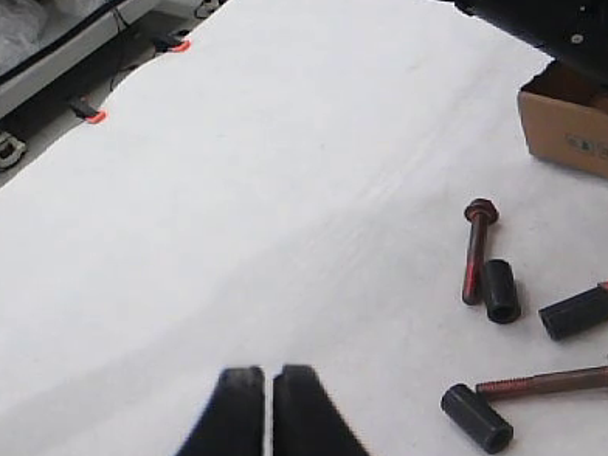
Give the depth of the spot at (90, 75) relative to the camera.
Estimated at 257.6 cm.
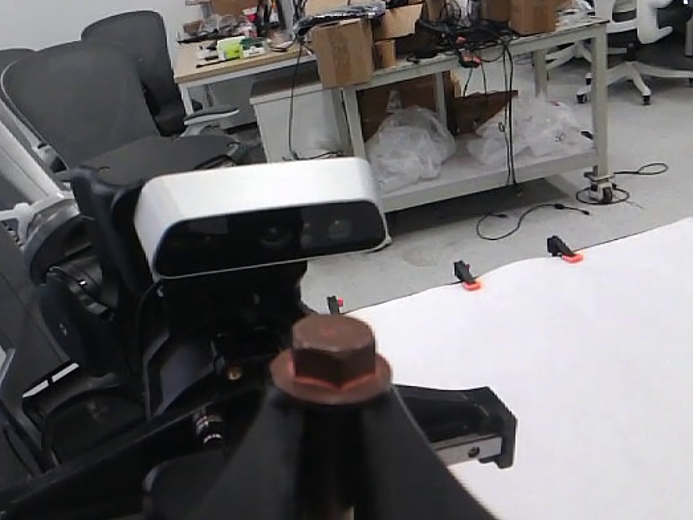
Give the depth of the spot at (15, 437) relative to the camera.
Estimated at 42.7 cm.
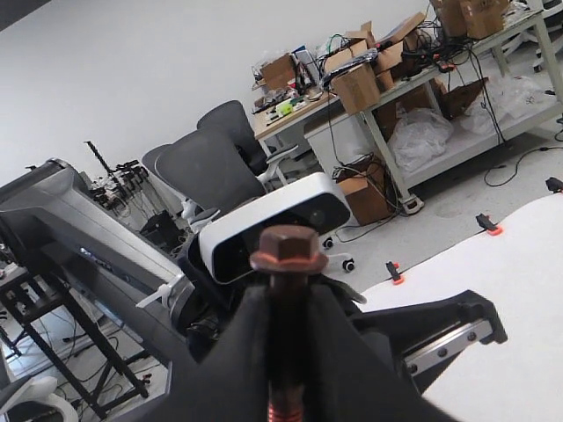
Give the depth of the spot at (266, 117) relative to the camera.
Estimated at 309.6 cm.
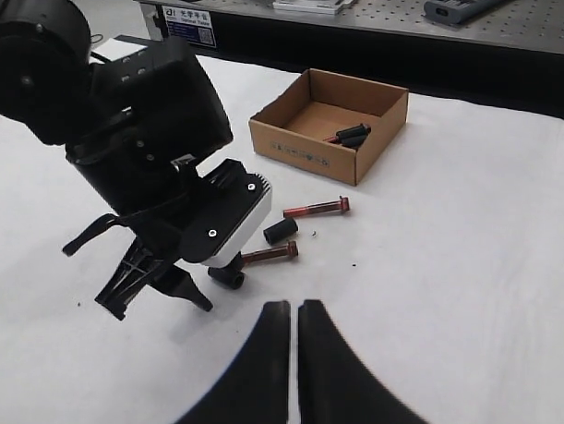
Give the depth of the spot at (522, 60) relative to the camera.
Estimated at 61.1 cm.
